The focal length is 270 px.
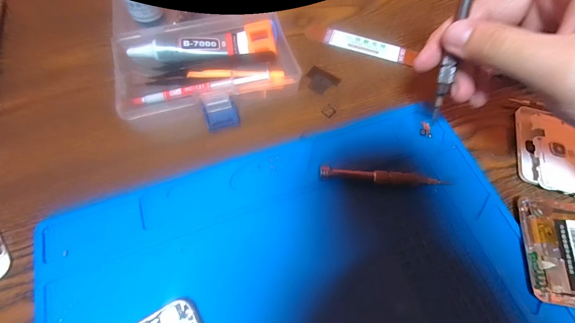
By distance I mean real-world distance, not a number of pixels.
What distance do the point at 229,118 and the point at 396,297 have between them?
0.18 meters

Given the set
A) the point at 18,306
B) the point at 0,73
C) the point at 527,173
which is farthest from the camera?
the point at 0,73

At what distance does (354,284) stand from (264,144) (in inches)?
4.85

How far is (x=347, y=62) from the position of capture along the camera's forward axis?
25.9 centimetres

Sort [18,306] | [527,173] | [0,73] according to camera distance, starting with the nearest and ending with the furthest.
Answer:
[18,306] → [527,173] → [0,73]

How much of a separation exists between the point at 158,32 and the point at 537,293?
13.78 inches

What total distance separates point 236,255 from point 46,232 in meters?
0.13

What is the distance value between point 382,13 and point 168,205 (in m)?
0.28

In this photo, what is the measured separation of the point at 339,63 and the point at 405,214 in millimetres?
149

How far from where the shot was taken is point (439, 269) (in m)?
0.19

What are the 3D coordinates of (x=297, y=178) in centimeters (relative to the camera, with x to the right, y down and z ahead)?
(0.8, 1.3, 20.9)

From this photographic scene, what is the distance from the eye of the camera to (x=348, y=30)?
10.86 inches

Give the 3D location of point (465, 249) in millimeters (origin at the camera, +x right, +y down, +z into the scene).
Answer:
(126, 62, 191)

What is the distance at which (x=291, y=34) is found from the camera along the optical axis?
0.891 feet

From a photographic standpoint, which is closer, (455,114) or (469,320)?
(469,320)

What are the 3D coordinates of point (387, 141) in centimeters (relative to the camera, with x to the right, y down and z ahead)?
(8.3, -1.7, 22.5)

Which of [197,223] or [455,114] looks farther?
[455,114]

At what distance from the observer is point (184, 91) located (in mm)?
225

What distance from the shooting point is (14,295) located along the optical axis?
0.17m

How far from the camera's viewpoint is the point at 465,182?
21.2 cm

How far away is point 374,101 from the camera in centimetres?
24.3

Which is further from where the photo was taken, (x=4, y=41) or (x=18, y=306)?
(x=4, y=41)

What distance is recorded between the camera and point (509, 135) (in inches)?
9.10
